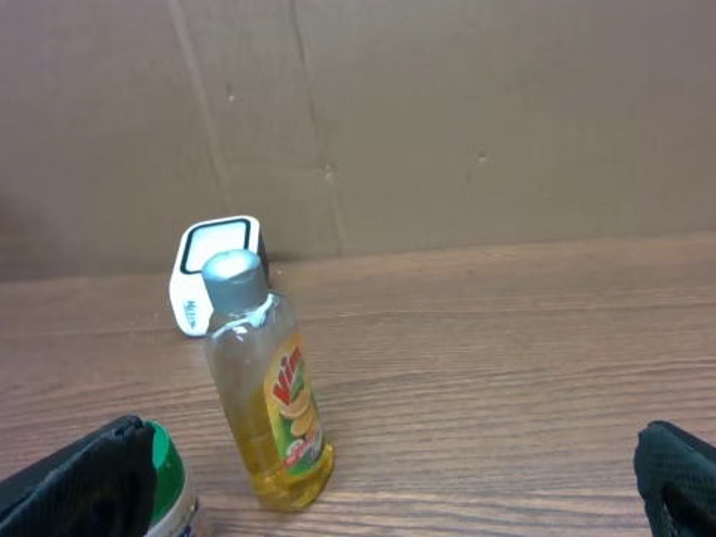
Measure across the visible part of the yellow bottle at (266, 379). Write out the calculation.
Actual span ≈ 5.0 cm
Opposite edges: (218, 393), (304, 369)
Span in the image = sqrt((304 - 218)^2 + (393 - 369)^2) = 89 px
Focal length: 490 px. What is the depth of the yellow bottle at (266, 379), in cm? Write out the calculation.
Depth = focal length * actual span / span in the image = 490 * 5.0 / 89 = 27.5 cm
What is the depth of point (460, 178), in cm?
59.3
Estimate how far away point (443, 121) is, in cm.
56.7
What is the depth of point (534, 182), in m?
0.58
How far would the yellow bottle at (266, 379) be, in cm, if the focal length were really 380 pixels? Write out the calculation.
Depth = focal length * actual span / span in the image = 380 * 5.0 / 89 = 21.3 cm
